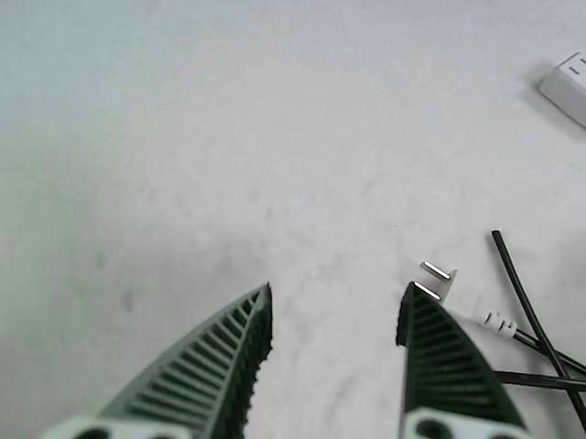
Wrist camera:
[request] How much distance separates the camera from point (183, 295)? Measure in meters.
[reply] about 0.209 m
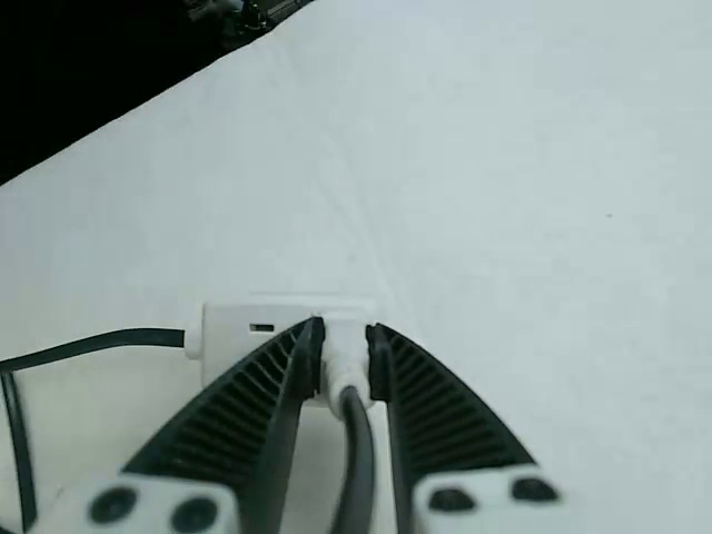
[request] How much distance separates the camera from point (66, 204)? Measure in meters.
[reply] about 0.259 m
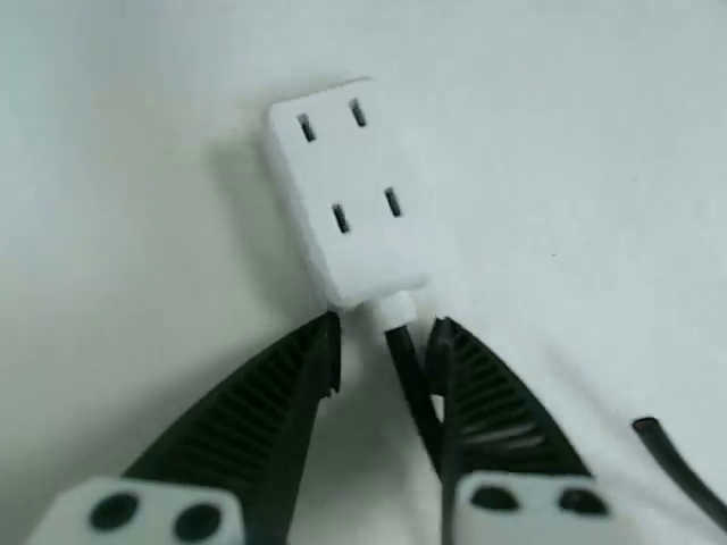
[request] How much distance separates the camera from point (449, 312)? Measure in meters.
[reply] about 0.147 m
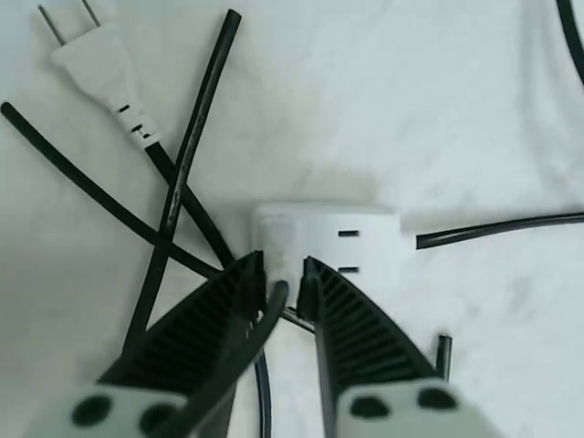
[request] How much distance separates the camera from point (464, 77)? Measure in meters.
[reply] about 0.143 m
